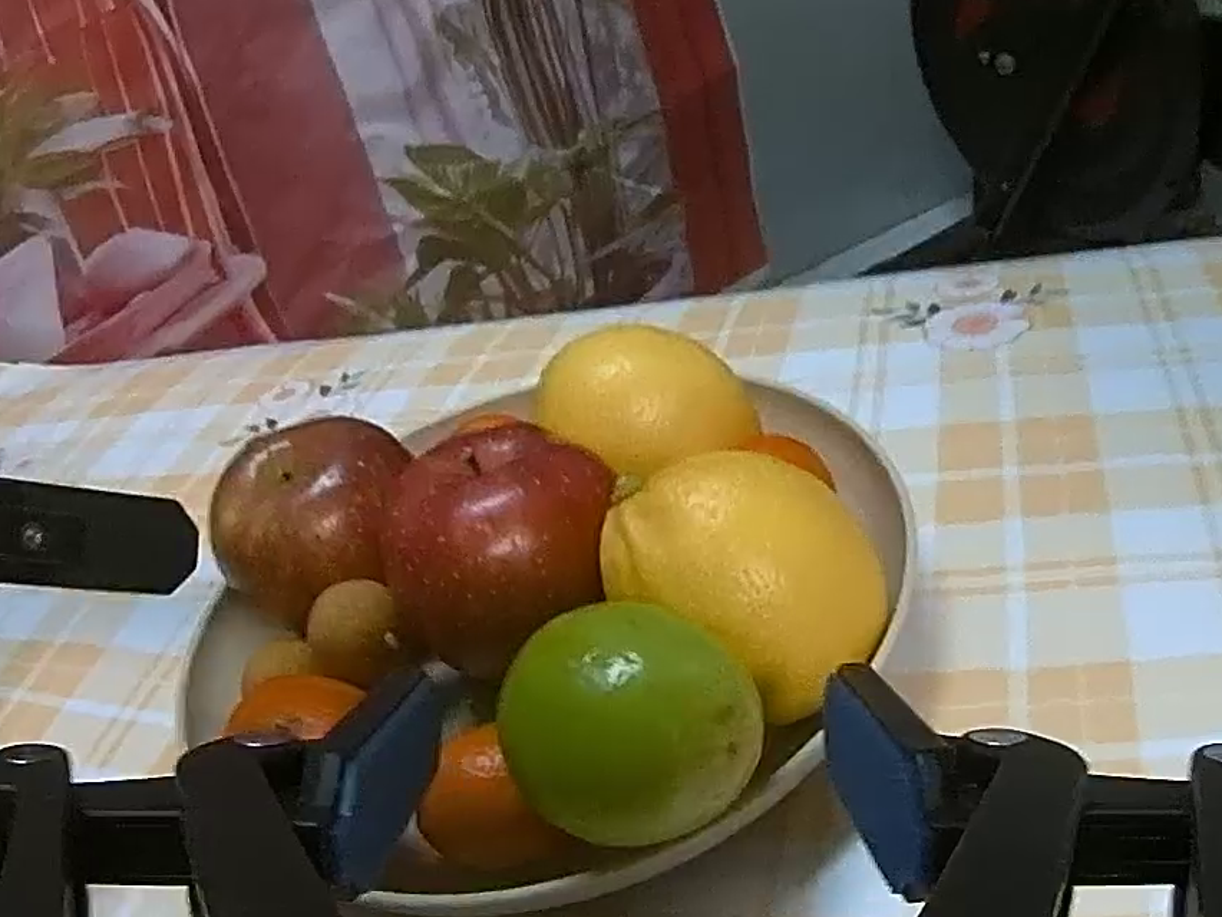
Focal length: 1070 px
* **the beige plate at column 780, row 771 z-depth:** 20 cm.
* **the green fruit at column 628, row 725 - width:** 5 cm.
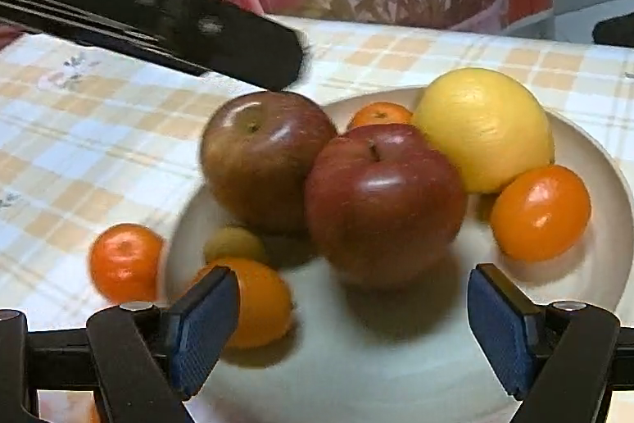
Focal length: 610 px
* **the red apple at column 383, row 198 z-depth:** 21 cm.
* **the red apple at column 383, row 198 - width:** 6 cm.
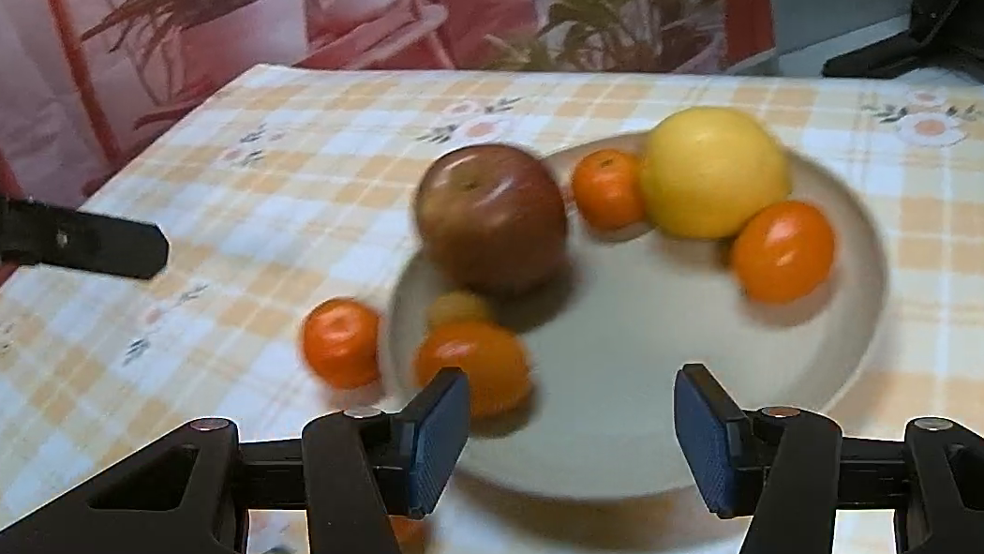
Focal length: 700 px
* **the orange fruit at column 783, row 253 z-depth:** 25 cm.
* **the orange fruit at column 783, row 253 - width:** 4 cm.
